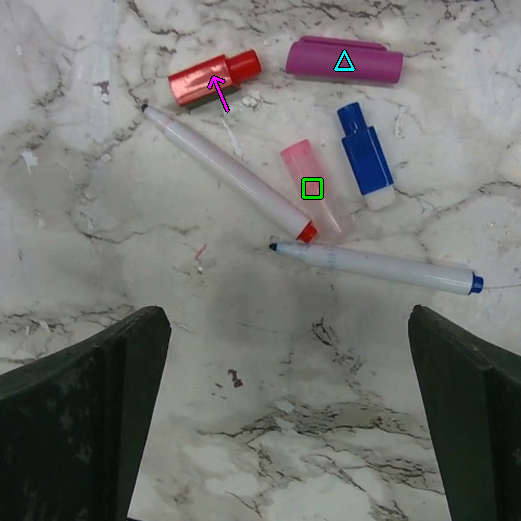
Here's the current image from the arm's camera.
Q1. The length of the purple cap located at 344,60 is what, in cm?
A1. Best guess, 4.2 cm.

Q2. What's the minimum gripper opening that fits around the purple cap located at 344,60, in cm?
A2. I'd put it at 1.4 cm.

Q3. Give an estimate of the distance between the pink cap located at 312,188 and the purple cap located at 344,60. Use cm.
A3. I'd say 4.8 cm.

